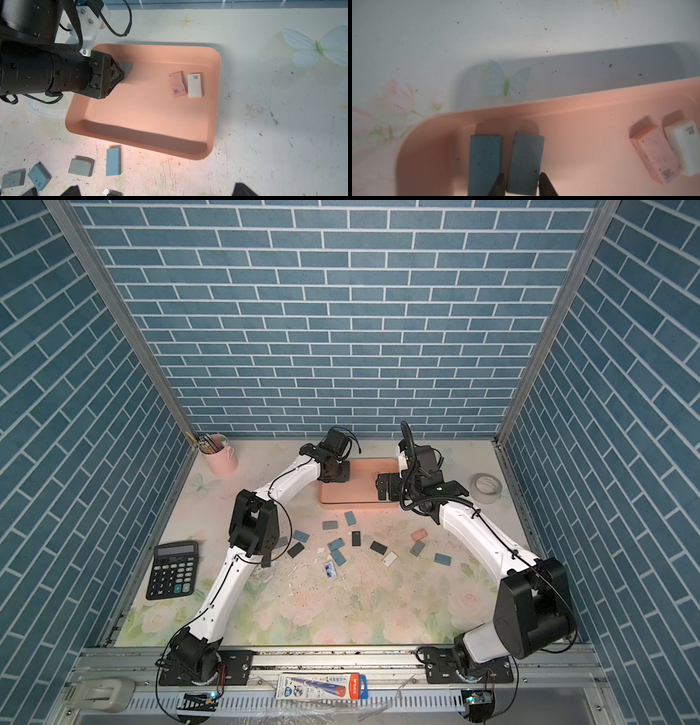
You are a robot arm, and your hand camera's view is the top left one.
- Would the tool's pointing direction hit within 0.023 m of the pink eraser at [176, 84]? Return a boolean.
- false
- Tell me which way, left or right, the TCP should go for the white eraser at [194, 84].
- right
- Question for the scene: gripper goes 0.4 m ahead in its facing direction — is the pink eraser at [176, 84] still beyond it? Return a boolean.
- false
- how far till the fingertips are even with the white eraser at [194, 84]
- ~0.228 m
